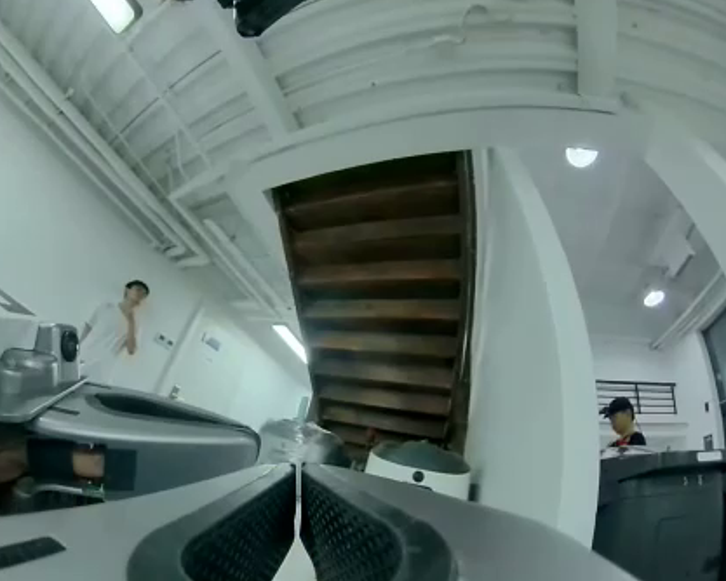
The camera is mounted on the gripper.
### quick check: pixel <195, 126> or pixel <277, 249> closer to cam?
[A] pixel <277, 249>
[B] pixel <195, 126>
B

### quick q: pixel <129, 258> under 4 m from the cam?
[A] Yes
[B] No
A

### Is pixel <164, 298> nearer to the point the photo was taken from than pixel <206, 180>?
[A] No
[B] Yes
A

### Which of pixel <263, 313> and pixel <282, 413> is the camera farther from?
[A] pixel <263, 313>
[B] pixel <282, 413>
B

